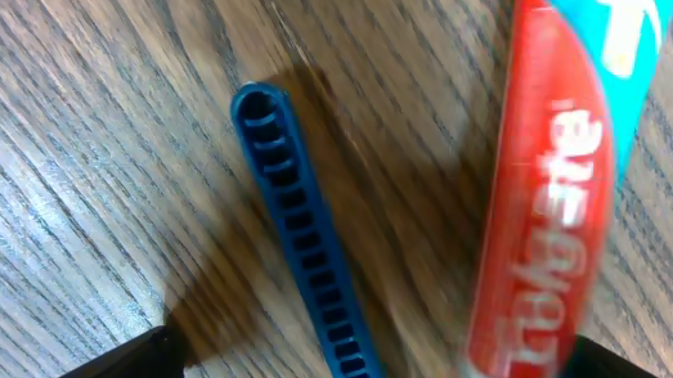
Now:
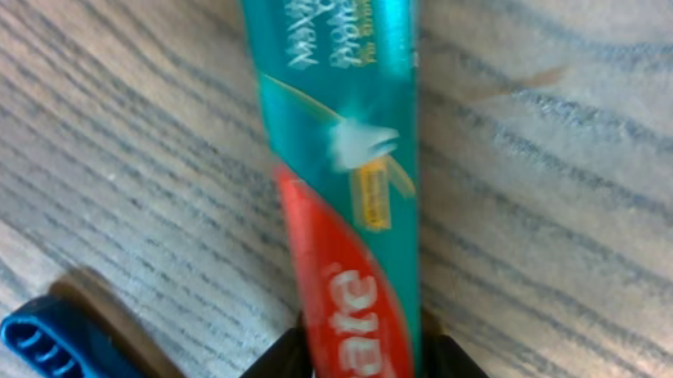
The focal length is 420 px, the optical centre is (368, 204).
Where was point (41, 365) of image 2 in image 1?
[255, 154]
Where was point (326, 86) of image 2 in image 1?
out of view
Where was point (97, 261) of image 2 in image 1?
[332, 67]
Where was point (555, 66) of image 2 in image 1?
out of view
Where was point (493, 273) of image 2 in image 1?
out of view
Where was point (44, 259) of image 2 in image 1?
[275, 44]
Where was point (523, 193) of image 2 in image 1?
out of view
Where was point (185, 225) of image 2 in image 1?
[442, 54]
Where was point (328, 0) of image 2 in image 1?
out of view
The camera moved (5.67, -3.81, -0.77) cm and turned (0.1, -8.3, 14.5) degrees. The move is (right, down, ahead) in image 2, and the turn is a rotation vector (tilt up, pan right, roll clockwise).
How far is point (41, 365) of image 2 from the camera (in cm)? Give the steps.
In image 1: (255, 154)
Lens distortion: small
Without the rotation = (255, 154) rotated by (-0.1, 8.3, -14.5) degrees = (309, 178)
Parallax in x = 309 - 41 = 268 px
Pixels from centre = 309 - 368 = -59 px
Depth = (focal length * move right - pixels from centre * move ahead) / parallax = (420 * 5.67 - (-59) * (-0.77)) / 268 = (2381.4 - 45.43) / 268 = 2335.97 / 268 = 8.7 cm
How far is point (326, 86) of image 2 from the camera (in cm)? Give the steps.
In image 1: out of view, so can't triangulate
Depth by eye ~ 6.4 cm
